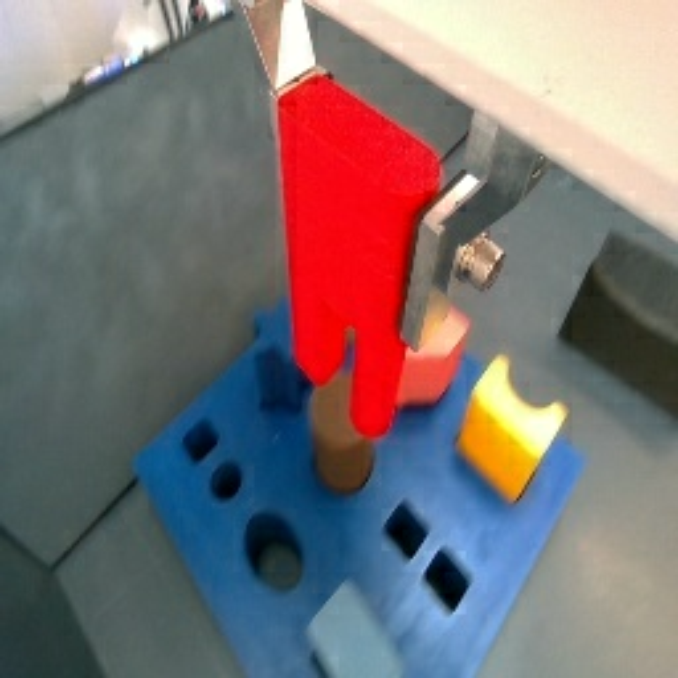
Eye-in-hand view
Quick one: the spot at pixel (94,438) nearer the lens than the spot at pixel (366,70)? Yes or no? yes
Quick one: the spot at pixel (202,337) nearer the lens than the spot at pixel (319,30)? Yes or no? yes
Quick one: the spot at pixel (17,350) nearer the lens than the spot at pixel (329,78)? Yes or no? no
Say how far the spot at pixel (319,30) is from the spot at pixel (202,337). Close to 27.5 cm.
